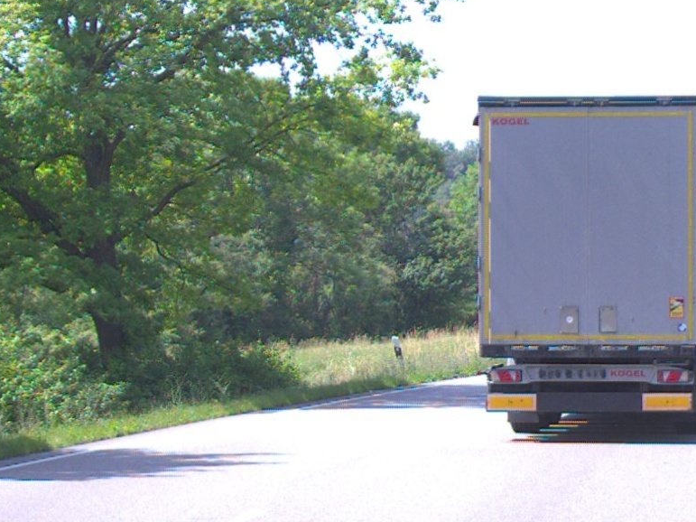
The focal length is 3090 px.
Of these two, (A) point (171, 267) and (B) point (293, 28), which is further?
(B) point (293, 28)

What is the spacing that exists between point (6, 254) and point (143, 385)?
5.57 m

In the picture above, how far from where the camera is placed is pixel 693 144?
113 ft

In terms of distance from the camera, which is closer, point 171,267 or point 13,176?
point 171,267

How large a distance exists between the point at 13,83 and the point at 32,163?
139cm

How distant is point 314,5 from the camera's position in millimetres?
48409

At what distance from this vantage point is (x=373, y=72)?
56386mm

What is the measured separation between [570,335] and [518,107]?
2612mm

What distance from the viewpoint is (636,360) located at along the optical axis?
38025 millimetres

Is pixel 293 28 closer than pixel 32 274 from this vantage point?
No

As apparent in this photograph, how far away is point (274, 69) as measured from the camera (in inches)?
2345

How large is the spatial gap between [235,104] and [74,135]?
23.6 ft

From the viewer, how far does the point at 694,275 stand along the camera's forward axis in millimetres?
34441

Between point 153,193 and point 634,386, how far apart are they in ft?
49.5

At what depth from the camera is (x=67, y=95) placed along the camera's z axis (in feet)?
158

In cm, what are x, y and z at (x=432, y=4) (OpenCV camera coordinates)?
(147, -445, 5411)

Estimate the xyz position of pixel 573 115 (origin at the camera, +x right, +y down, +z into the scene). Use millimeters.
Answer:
(2523, -1619, 34587)

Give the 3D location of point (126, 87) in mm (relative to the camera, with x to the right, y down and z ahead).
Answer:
(-3487, -2715, 49098)

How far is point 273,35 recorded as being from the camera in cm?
5155

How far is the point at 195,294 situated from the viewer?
2276 inches

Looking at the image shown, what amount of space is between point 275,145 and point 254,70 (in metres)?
3.55
